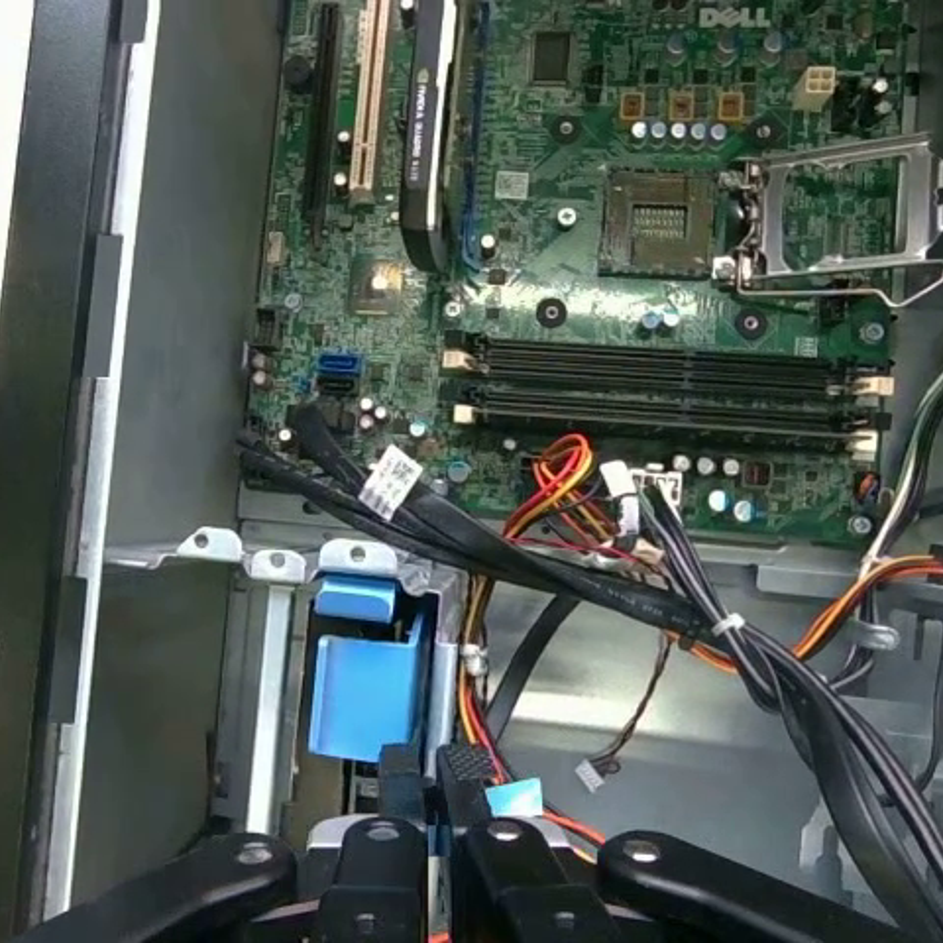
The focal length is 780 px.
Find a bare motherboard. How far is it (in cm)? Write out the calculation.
Pixel: (619, 254)
Edge pixels: (265, 224), (892, 275)
Size in the image = √((892 − 265)² + (275 − 224)²) = 629 px
Physical size ≈ 23.9 cm
Distance from the camera = focal length × physical size / size in the image = 780 × 23.9 / 629 = 29.6 cm
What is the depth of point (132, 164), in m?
0.174
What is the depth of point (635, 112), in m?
0.305
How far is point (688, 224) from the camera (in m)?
0.300
